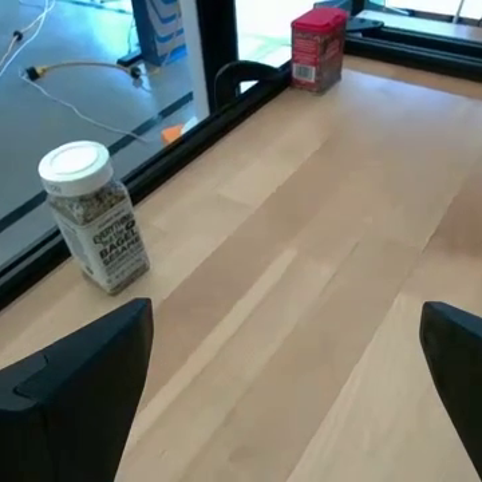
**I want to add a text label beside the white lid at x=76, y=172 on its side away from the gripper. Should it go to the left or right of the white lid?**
left

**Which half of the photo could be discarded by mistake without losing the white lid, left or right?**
right

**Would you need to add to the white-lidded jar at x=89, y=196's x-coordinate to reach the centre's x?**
yes

